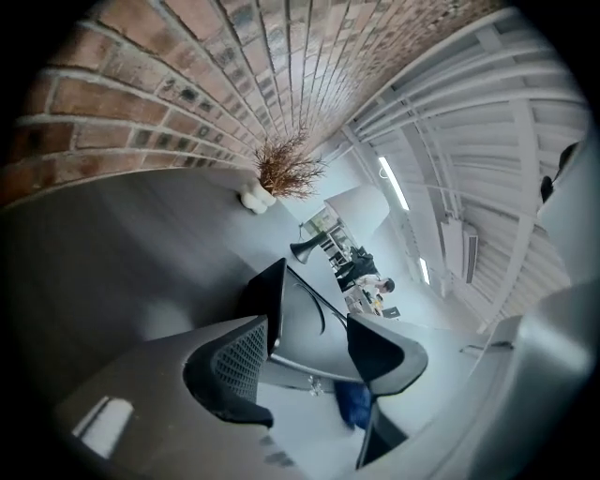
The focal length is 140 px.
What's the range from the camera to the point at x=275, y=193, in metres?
0.419 metres
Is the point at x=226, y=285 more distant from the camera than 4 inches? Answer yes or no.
yes
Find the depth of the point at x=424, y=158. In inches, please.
64.8 inches
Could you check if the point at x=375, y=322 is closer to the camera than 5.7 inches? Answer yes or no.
yes
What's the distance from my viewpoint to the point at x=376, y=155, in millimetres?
2734 millimetres
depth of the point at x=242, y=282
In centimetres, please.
22.4 centimetres
